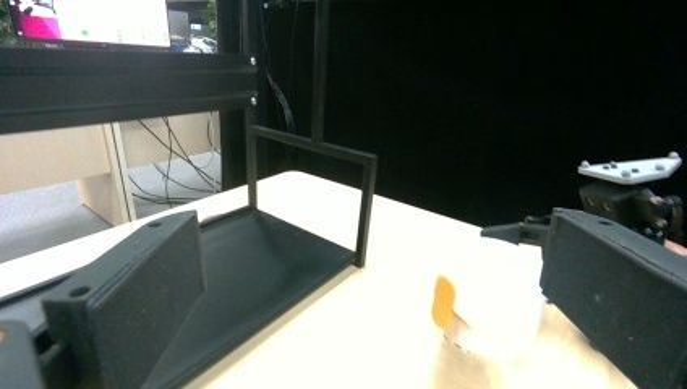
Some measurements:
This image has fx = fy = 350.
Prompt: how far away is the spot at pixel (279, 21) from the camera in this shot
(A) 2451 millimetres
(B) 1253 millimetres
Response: B

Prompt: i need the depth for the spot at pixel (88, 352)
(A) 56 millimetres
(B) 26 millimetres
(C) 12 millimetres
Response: A

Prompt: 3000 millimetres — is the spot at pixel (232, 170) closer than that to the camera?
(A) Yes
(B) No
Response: A

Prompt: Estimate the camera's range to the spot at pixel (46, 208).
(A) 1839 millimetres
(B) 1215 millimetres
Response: A

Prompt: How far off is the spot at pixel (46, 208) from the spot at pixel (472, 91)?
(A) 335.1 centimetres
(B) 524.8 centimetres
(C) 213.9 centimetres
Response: C

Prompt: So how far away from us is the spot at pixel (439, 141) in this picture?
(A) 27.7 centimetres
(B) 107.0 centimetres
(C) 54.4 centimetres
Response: B

